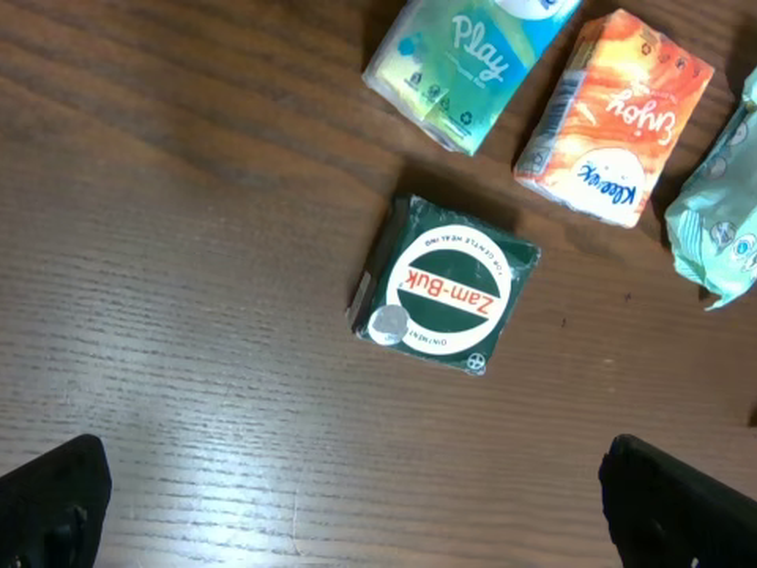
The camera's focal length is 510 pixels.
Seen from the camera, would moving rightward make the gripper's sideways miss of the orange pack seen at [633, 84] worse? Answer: No.
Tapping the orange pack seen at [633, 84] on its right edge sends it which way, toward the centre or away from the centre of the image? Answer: Toward the centre.
